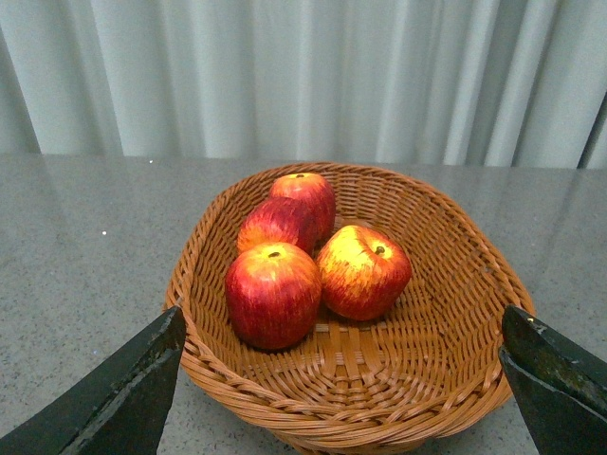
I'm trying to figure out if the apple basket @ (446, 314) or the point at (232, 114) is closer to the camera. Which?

The apple basket @ (446, 314)

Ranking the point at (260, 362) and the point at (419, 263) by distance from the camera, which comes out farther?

The point at (419, 263)

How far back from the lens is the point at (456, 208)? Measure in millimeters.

345 mm

